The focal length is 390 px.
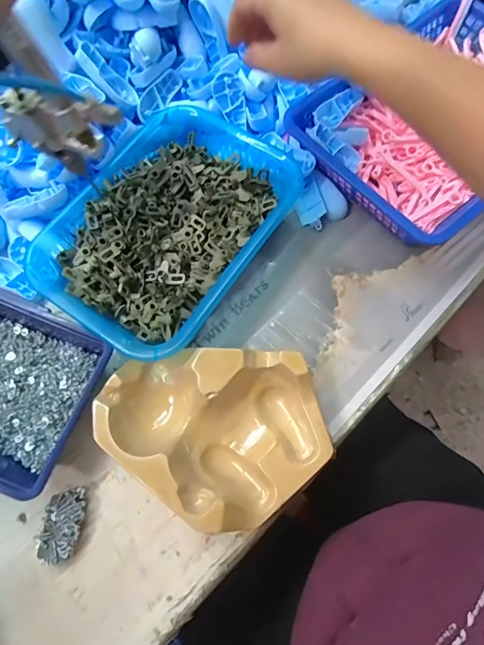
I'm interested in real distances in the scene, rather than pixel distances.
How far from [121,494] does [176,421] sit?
8.9 centimetres

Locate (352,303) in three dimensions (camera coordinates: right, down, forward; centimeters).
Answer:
(11.5, -1.9, 40.2)

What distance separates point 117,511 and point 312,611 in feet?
0.672

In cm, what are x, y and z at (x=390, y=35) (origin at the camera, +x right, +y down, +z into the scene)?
(10.2, -19.6, 26.4)

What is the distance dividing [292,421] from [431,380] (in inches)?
33.79

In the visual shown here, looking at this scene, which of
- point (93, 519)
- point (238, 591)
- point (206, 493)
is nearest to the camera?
point (206, 493)

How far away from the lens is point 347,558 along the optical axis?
363mm

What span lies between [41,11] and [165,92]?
0.128 metres

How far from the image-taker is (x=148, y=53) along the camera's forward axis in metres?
0.393

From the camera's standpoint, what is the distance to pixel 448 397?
3.420ft

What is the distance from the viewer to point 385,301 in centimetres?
40.3

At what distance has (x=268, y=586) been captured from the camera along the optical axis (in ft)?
1.547

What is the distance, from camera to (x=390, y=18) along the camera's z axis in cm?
43.9

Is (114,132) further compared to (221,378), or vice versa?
(114,132)

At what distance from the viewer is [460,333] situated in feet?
3.431

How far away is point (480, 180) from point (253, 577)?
48.1 centimetres

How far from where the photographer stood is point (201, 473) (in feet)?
1.087

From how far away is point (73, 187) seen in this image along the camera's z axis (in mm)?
409

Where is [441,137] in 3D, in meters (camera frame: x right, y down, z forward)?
(0.141, -0.131, 0.274)

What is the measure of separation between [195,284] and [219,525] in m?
0.211

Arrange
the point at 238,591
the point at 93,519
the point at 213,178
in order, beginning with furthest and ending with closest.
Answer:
the point at 238,591
the point at 213,178
the point at 93,519

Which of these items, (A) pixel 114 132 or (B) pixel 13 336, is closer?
(B) pixel 13 336
